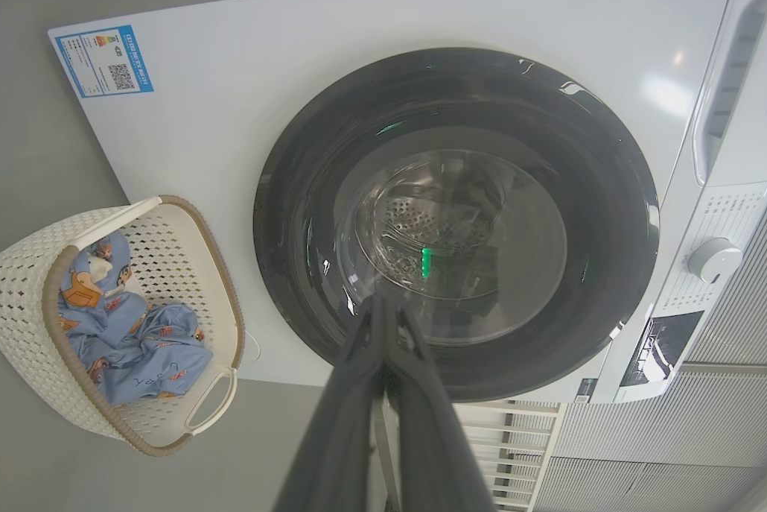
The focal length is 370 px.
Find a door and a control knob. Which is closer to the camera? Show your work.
Door: at (454, 225), depth ≈ 48.1 cm
Control knob: at (713, 258), depth ≈ 39.5 cm
Comparison: 39.5 < 48.1
Closer: control knob
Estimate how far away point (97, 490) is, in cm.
44.9
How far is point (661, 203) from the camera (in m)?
0.38
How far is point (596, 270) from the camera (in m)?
0.41
